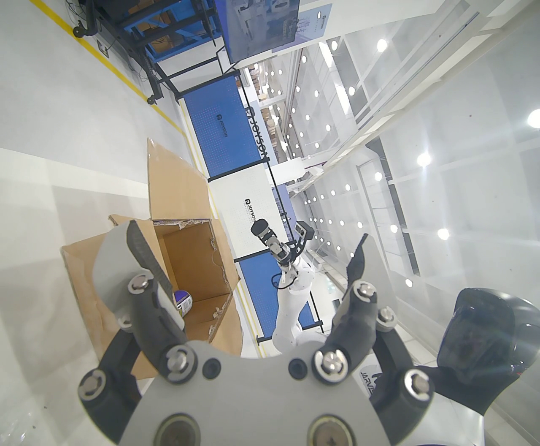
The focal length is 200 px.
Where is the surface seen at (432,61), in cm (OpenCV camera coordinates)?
(275.1, -260.0, 288.2)

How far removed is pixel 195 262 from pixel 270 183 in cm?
291.9

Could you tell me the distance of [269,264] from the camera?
3.380 metres

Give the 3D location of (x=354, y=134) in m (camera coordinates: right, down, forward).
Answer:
(2.327, -2.218, 4.813)

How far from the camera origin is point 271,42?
207.3cm

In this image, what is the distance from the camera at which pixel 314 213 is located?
7287 mm

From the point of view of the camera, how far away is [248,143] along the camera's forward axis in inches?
124.98

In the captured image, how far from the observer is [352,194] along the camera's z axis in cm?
639.6

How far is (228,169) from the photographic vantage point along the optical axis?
10.688 ft

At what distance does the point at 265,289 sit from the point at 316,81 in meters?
5.737

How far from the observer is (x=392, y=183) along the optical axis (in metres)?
4.883

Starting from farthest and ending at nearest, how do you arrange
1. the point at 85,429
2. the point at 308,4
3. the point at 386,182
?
the point at 386,182 > the point at 308,4 > the point at 85,429

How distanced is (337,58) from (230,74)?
130.08 inches

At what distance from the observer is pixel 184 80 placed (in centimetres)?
307.7

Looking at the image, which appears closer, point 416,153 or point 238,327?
point 238,327

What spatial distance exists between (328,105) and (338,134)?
34.41 inches

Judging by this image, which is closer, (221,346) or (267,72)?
(221,346)

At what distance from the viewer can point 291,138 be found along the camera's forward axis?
272.81 inches

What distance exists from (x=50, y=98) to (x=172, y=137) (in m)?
1.746

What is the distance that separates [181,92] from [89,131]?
102.61 inches

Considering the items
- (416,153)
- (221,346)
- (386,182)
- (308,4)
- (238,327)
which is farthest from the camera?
(386,182)

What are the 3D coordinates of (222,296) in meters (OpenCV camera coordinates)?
(-0.103, 0.203, 0.586)

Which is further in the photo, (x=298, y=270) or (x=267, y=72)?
(x=267, y=72)
